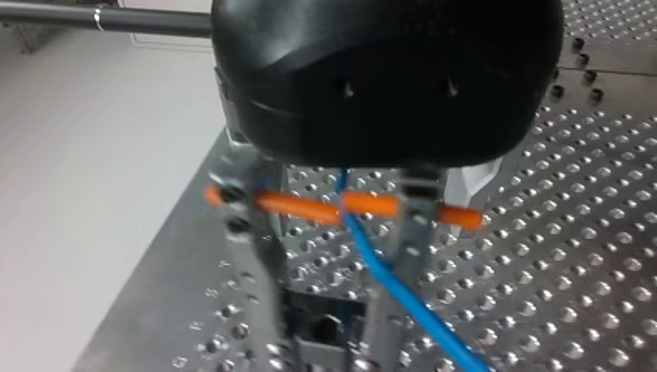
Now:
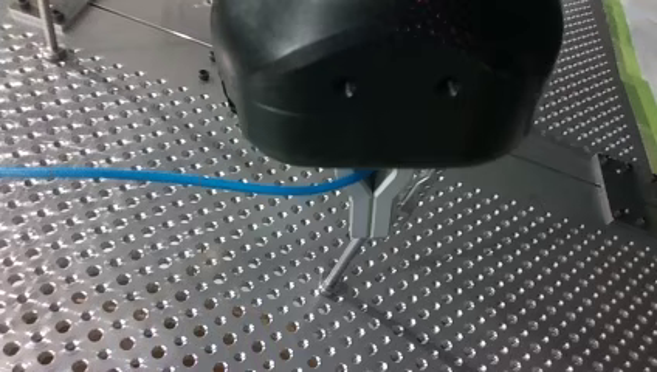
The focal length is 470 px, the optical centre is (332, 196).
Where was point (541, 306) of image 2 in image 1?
out of view
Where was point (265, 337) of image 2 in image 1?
out of view
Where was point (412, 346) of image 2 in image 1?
out of view
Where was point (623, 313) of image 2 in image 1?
out of view
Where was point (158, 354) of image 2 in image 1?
out of view
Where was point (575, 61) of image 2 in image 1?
out of view
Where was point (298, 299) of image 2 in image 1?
out of view
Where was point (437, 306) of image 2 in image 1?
out of view
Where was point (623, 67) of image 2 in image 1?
out of view
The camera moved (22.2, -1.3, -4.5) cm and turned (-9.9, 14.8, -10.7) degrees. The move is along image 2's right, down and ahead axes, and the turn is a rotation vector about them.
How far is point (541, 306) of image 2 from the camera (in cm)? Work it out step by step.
Same point in image 1: out of view, so can't triangulate
Estimated depth ~ 41.2 cm
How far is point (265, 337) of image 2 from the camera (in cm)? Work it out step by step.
Same point in image 1: out of view, so can't triangulate
Estimated depth ~ 32.6 cm
